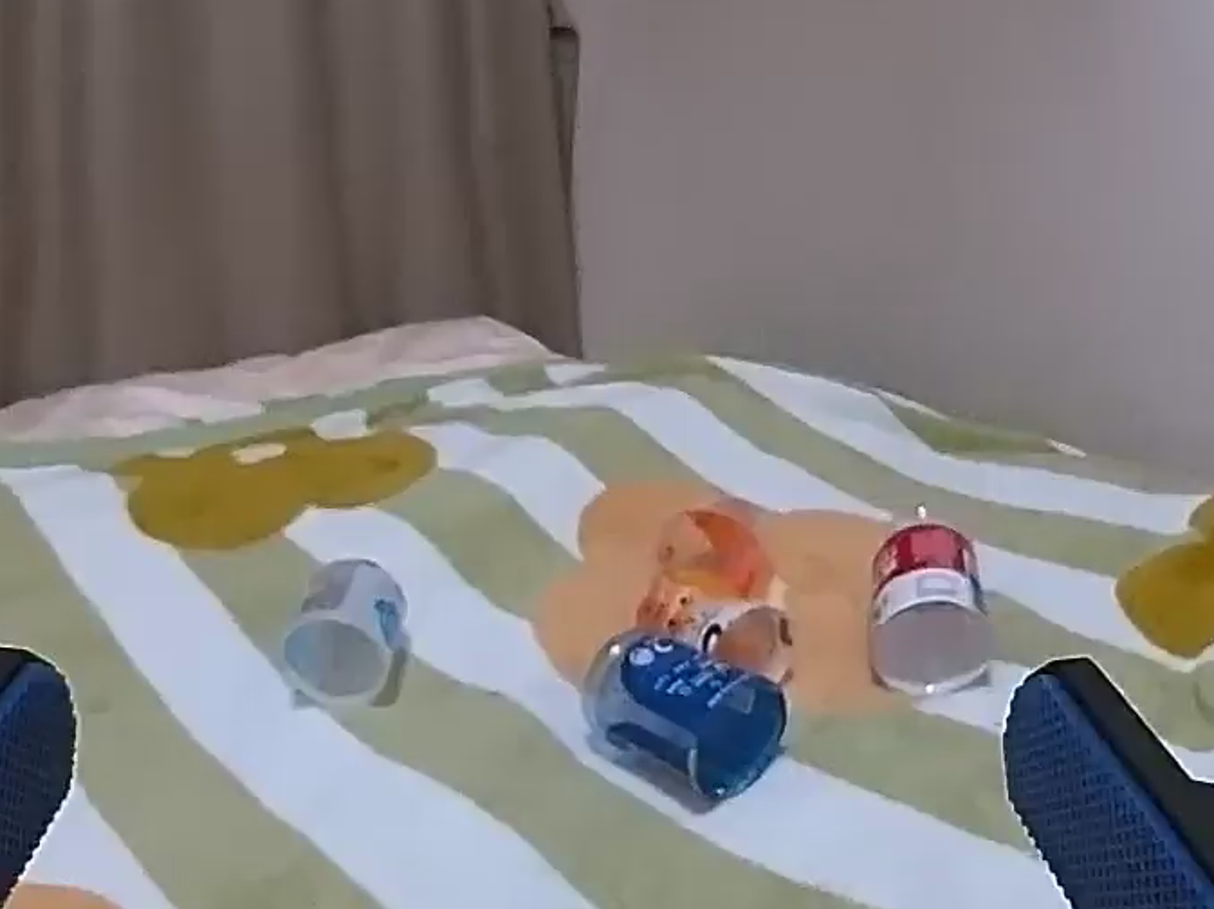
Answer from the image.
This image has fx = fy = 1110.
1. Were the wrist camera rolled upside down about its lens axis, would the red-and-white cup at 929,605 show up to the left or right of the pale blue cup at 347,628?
Left
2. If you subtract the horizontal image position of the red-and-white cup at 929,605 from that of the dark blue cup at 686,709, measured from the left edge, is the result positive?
No
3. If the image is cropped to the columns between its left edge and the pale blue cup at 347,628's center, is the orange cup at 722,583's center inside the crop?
No
